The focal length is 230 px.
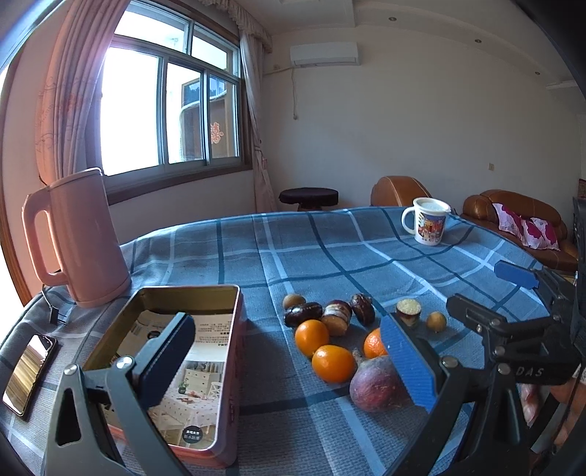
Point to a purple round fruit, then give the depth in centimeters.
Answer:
(375, 383), 13.3 centimeters

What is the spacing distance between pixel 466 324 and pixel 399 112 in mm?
2640

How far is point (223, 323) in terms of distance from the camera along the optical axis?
26.3cm

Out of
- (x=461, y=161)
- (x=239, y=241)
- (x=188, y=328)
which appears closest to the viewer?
(x=188, y=328)

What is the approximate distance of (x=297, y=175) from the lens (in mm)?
2533

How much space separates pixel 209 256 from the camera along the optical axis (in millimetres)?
419

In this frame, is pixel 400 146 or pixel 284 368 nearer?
pixel 284 368

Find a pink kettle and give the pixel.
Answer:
(79, 238)

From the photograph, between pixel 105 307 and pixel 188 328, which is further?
pixel 105 307

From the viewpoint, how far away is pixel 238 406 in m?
0.155

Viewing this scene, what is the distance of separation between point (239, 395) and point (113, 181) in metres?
1.254

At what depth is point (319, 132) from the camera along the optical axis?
89.32 inches

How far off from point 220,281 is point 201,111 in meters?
1.813

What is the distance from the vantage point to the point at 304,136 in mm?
2328

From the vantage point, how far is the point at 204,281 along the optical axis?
362 millimetres

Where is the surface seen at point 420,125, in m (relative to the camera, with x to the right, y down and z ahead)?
(1.491, -1.398, 1.882)

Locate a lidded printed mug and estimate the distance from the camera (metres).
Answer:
(429, 222), 0.437 metres

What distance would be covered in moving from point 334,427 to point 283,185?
2652 millimetres

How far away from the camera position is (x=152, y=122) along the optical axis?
3.632ft

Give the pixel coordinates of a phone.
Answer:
[29,374]

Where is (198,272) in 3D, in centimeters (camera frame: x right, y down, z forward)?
(-15.9, 4.0, 38.4)

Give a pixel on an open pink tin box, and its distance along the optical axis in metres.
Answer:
(205, 293), 0.264 metres
